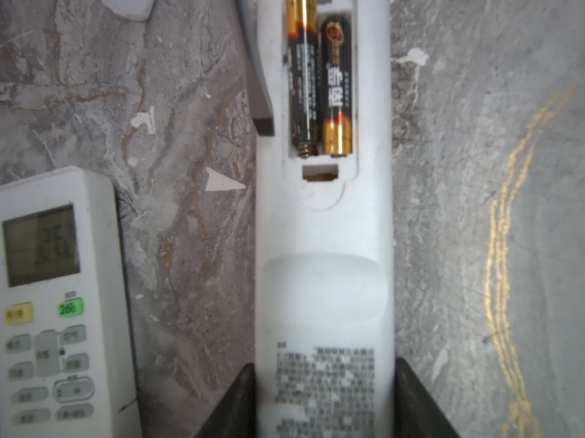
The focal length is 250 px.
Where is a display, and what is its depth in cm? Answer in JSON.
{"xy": [42, 253], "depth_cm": 10.6}
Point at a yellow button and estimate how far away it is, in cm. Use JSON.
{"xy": [24, 314], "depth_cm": 10.5}
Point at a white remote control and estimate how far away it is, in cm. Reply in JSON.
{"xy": [62, 345], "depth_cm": 10.2}
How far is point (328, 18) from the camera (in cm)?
8.5
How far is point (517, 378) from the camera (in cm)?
9.0
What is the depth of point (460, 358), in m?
0.09
